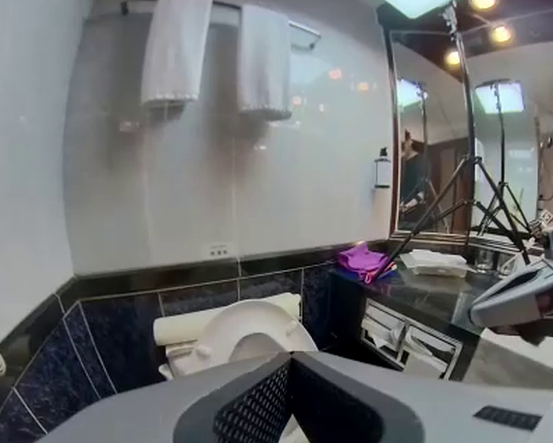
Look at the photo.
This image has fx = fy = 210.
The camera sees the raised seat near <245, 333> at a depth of 40.4 cm.
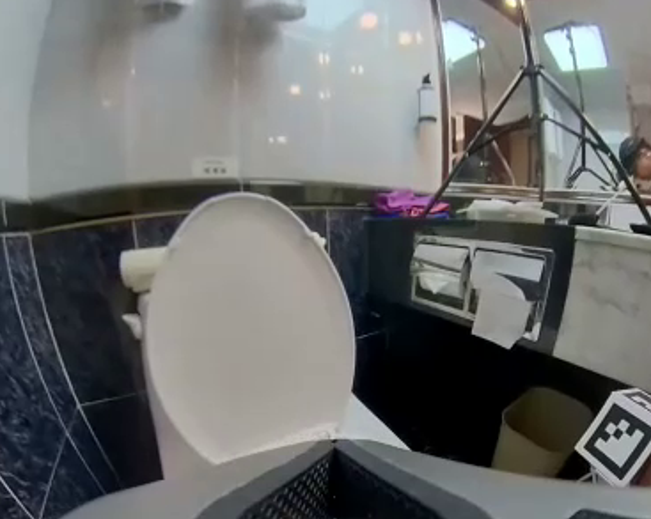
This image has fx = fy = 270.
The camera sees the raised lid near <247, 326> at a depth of 41.7 cm.
